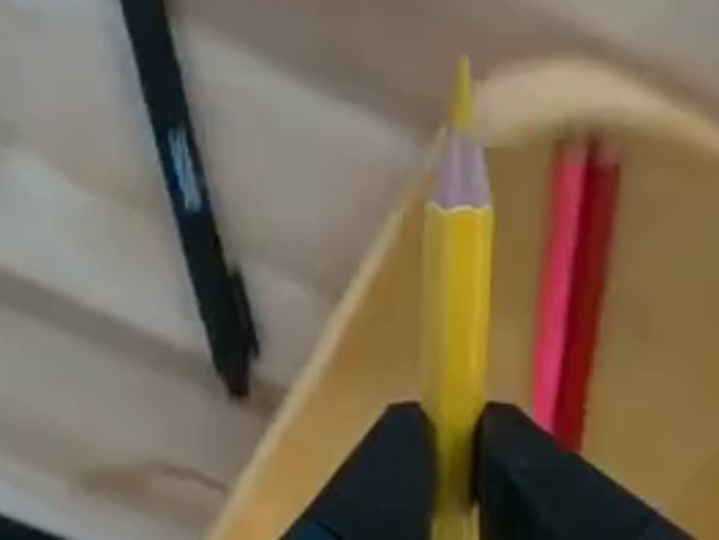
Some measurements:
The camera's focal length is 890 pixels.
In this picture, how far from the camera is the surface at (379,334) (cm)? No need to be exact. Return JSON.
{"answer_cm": 24}
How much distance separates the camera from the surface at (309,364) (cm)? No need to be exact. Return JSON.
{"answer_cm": 26}
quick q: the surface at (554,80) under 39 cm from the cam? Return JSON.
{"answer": true}
